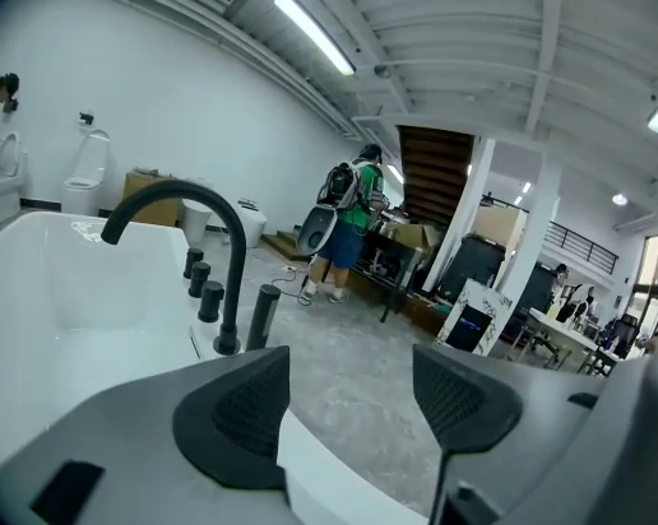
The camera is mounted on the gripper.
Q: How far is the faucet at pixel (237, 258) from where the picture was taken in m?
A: 0.30 metres.
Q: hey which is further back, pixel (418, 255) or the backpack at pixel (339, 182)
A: Pixel (418, 255).
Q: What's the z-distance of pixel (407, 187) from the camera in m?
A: 3.72 metres.
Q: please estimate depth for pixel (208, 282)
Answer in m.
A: 0.40 metres.
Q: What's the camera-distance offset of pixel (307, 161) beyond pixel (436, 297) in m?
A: 1.13 metres.
